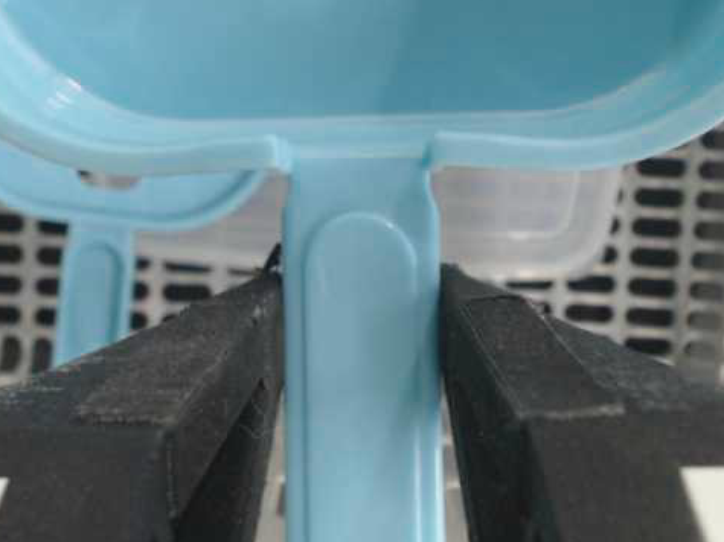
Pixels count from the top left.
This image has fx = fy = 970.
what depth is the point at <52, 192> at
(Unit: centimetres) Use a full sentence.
In this image, the depth of the point at <52, 192> is roughly 33.5cm.
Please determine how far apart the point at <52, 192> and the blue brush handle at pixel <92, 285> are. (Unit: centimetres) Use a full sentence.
The segment joining the point at <52, 192> and the blue brush handle at pixel <92, 285> has a length of 4.0cm.
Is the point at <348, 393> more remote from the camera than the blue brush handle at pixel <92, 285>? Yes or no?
No
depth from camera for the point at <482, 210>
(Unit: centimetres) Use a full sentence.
Relative to the camera, the point at <482, 210> sits at a depth of 39.8cm.
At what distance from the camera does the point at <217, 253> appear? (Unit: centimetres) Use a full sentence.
Seen from the camera, the point at <217, 253> lies at a depth of 38.5cm.
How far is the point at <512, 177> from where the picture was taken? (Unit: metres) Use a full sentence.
The point at <512, 177> is at a depth of 0.400m.
